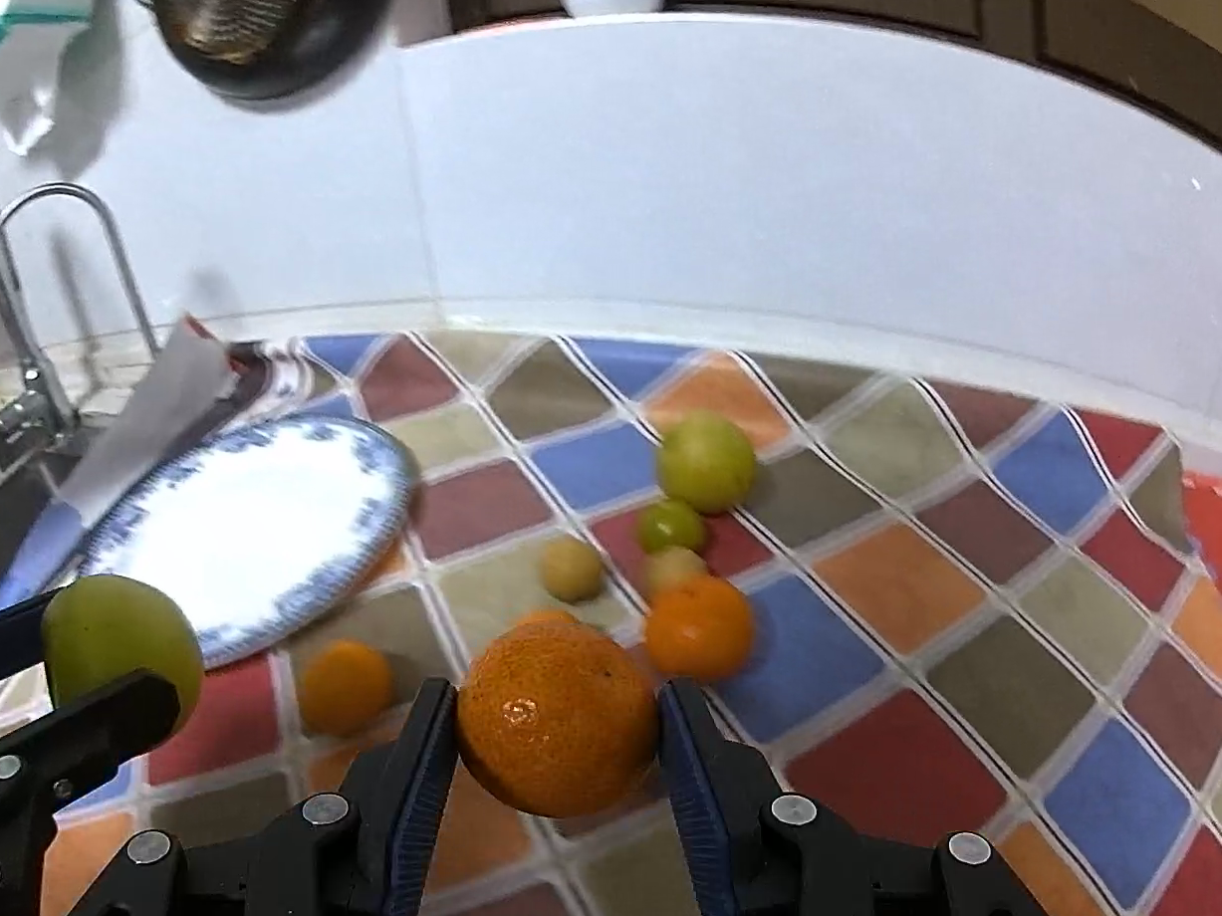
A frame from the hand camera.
After a horizontal flip of the picture, would the small mandarin at (346, 685) sit further to the right or left than the yellow-green apple?
Right
Keeping the yellow-green apple visible while masking the small mandarin at (346, 685), from which side of the image should a card slide in: right or left?
Left
